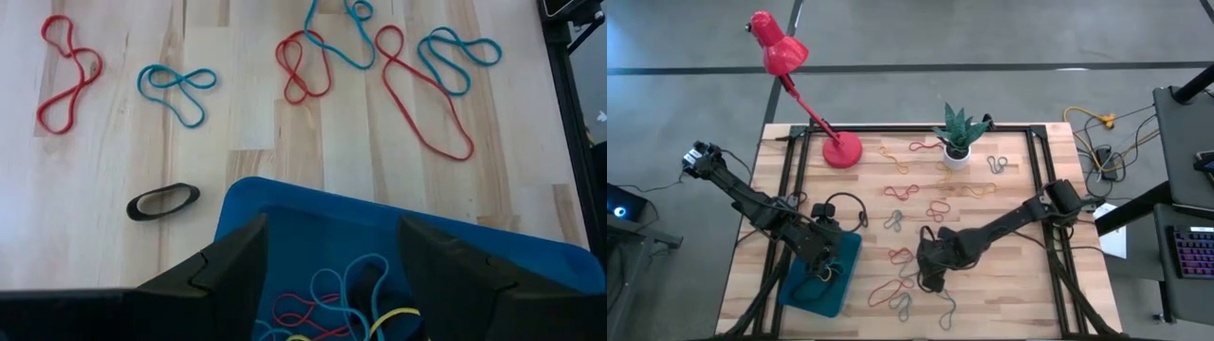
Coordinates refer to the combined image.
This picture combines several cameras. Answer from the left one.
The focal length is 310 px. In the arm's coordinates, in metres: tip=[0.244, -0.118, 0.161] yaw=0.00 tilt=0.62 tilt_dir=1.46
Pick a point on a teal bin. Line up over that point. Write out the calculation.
Teal bin: pixel (512, 248)
Where the gripper would land: (304, 245)
Gap right in the image ≈ 0.157 m
Gap up in the image ≈ -0.004 m
Image right, in the arm's axes = (cos(yaw), sin(yaw)) = (cos(0.00), sin(0.00)) = (1.000, 0.000)
Image up, in the arm's axes = (-sin(yaw), cos(yaw)) = (0.000, 1.000)
Move = gap right * image right + gap up * image up = 0.157 * (1.000, 0.000) + (-0.004) * (0.000, 1.000) = (0.157, -0.004) m
Goal = tip + move = (0.244, -0.118) + (0.157, -0.004) = (0.401, -0.122) m
Length of the move = sqrt(0.157^2 + (-0.004)^2) = 0.157 m
Lined up before moving (within 0.02 m)? 0.157 >= 0.02, so no
